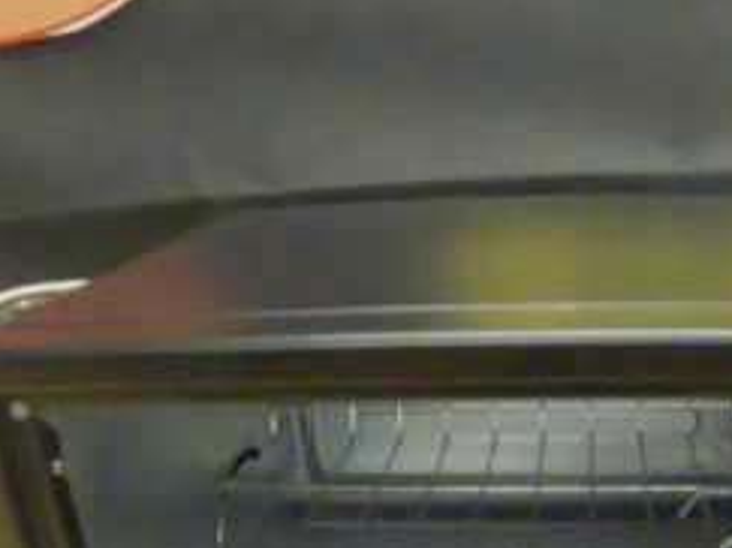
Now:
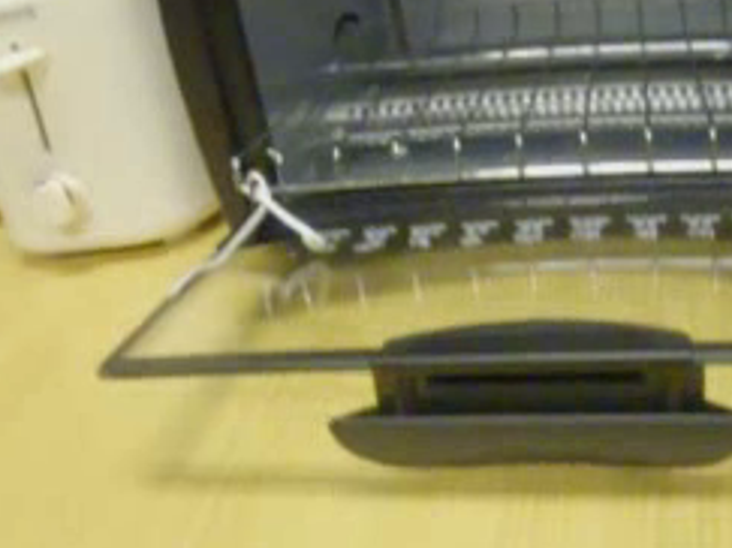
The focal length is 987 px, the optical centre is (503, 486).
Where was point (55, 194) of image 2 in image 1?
out of view
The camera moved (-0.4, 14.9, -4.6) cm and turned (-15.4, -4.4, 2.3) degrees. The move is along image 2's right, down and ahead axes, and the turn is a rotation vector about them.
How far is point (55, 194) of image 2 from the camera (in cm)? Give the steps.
Match in image 1: out of view, so can't triangulate
Depth ≈ 39.9 cm
